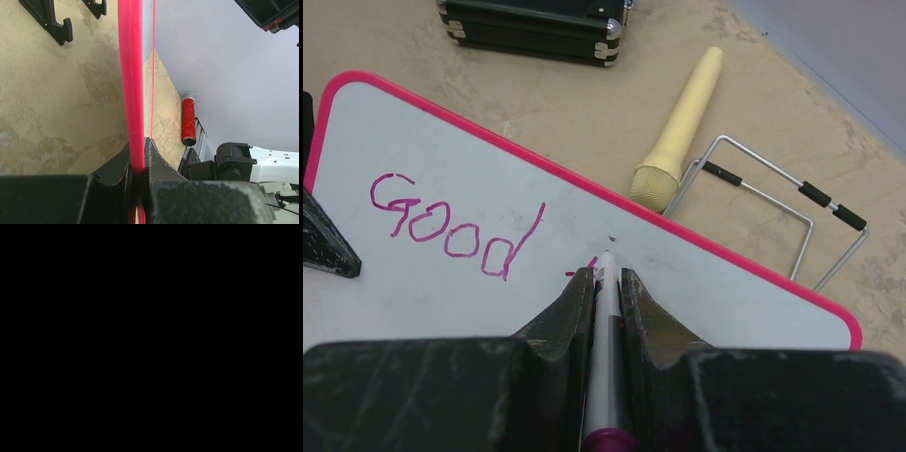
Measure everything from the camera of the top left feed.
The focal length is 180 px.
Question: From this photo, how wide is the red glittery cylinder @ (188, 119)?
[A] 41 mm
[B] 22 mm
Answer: A

